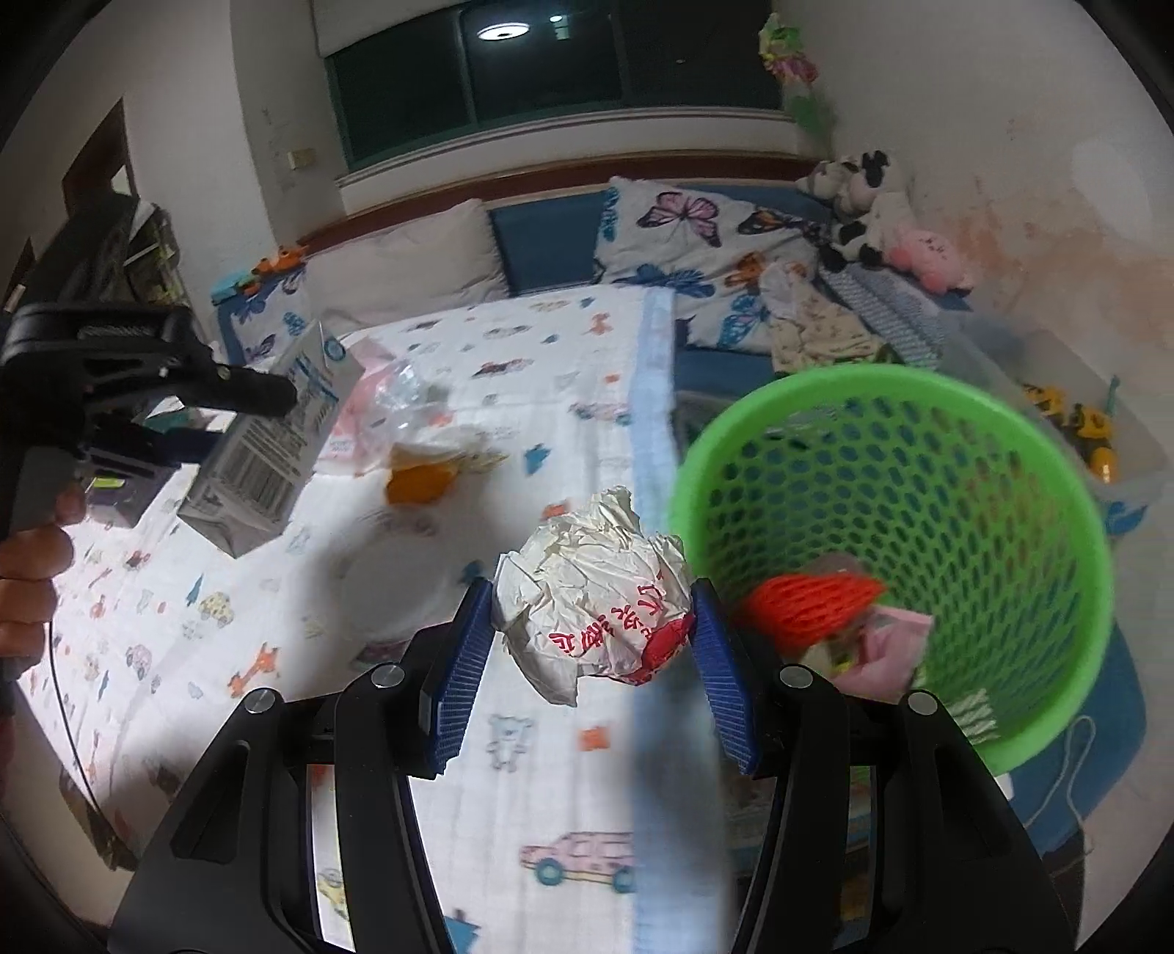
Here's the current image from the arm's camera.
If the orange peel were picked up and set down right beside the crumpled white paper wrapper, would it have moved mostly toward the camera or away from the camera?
toward the camera
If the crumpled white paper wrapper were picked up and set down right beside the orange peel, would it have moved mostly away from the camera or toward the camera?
away from the camera
